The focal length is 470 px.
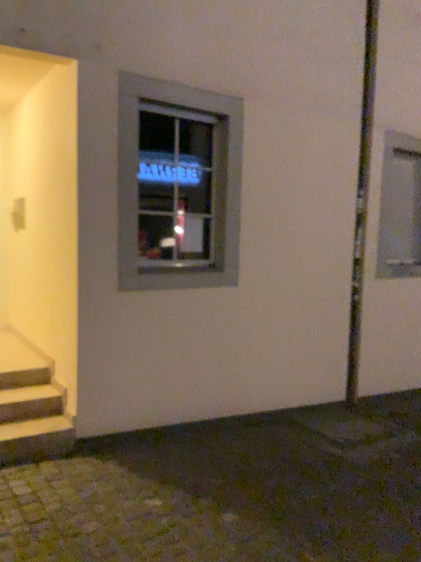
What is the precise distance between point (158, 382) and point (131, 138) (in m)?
1.82

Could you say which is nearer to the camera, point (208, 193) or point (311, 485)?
point (311, 485)

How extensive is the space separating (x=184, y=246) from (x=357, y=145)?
84.5 inches

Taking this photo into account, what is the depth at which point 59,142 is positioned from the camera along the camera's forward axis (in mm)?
3746

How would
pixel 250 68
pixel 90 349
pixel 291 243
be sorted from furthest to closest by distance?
pixel 291 243 > pixel 250 68 > pixel 90 349

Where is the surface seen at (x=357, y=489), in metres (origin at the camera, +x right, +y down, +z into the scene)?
(0.97, 1.40, 3.10)

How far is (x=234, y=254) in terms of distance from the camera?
3.93 metres

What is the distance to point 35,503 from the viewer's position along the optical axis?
2.58 metres

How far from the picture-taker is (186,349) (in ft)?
12.3

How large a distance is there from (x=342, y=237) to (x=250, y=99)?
1.63 meters

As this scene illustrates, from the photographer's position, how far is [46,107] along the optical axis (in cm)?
381

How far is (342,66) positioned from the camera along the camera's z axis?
446 cm

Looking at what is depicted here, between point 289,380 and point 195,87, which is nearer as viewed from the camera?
point 195,87

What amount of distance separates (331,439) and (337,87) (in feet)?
10.4

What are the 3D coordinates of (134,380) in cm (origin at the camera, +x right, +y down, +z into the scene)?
(-56, 78, 352)

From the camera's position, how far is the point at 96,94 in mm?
3172

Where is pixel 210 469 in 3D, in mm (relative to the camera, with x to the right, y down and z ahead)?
(6, 1302, 3166)

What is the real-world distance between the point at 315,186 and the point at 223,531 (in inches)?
120

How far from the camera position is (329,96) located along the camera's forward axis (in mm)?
4406

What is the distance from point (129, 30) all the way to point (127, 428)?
9.37 ft

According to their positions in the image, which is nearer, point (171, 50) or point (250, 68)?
point (171, 50)

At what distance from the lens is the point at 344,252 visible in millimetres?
4684

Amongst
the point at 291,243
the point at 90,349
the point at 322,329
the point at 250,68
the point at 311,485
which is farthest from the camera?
the point at 322,329
